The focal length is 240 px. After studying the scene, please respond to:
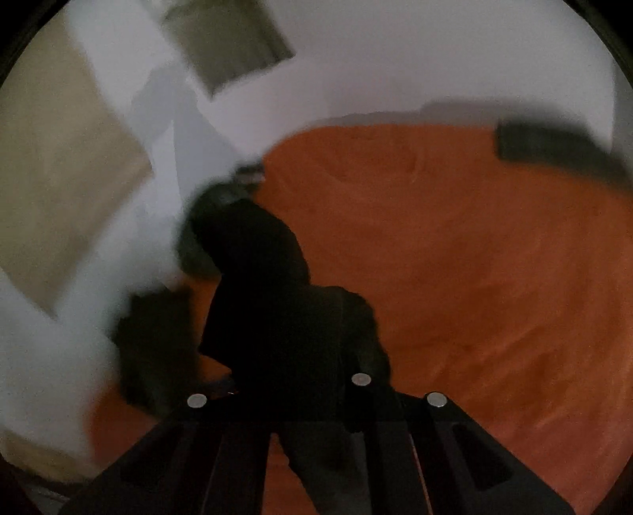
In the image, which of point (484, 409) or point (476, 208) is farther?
point (476, 208)

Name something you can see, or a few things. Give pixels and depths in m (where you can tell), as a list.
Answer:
- shuttered window (230,44)
- folded black garment (277,317)
- orange bed (475,277): 0.402 m

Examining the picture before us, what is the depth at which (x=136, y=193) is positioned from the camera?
60.2 centimetres

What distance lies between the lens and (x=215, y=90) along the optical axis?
2.366 feet

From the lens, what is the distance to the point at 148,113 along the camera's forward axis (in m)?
0.54

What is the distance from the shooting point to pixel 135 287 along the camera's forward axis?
25.97 inches

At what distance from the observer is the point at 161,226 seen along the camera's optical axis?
27.82 inches

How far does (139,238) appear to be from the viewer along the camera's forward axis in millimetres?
644

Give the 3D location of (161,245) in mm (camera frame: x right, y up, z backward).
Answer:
(-527, 73, -719)

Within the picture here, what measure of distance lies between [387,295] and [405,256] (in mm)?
100

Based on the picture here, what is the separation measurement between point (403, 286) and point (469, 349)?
183 millimetres

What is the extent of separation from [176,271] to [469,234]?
87.9 centimetres

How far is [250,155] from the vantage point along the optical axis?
3.136 ft

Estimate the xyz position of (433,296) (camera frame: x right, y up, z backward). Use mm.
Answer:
(224, -57, -420)

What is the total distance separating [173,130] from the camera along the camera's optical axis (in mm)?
646

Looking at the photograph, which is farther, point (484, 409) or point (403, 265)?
point (403, 265)

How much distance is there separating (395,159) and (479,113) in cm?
51.5

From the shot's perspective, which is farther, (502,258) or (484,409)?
(502,258)
